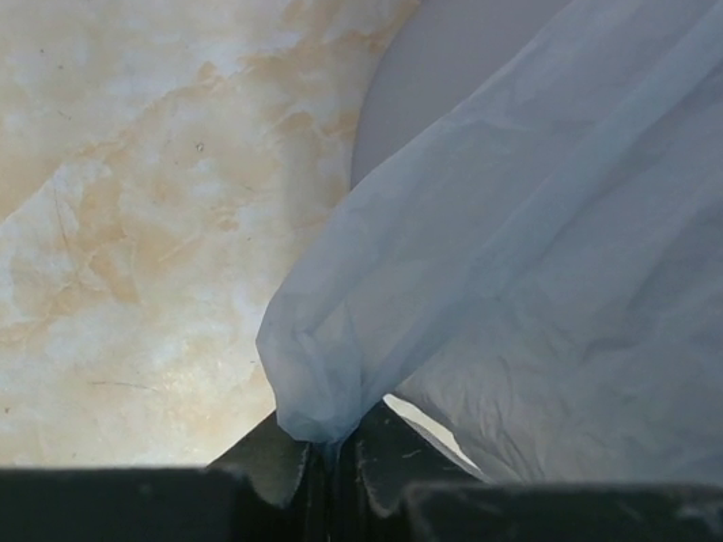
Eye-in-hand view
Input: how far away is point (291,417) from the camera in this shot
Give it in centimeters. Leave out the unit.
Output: 10.2
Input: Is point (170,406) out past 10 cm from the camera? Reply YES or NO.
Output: YES.
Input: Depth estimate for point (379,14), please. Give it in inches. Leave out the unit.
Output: 8.8
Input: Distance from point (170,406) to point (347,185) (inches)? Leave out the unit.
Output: 4.3
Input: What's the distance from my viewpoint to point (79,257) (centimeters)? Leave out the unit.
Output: 19.9
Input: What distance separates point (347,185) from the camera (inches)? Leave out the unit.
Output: 9.1
